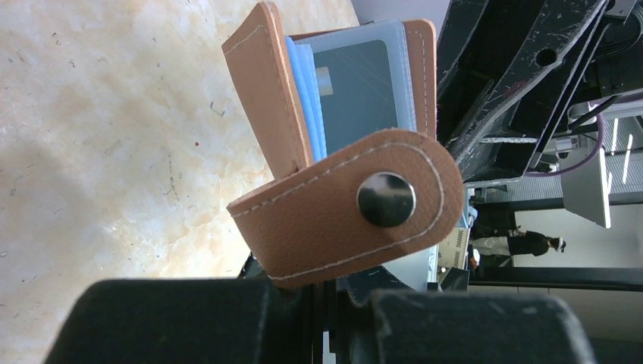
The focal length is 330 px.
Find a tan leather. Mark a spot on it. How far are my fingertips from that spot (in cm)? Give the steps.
Where the fingertips would meet: at (326, 224), depth ≈ 14.9 cm
Tan leather: at (313, 242), depth ≈ 6.5 cm
Ahead = object depth − fingertip depth = 6.5 − 14.9 = -8.4 cm
Right of the fingertips ≈ -0.3 cm
Down from the fingertips ≈ -0.7 cm
Total distance = √(ahead² + right² + down²) = √((-8.4)² + (-0.3)² + (-0.7)²) = 8.4 cm
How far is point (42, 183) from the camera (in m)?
0.165
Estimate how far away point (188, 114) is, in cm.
24.7
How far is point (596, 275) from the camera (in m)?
3.484
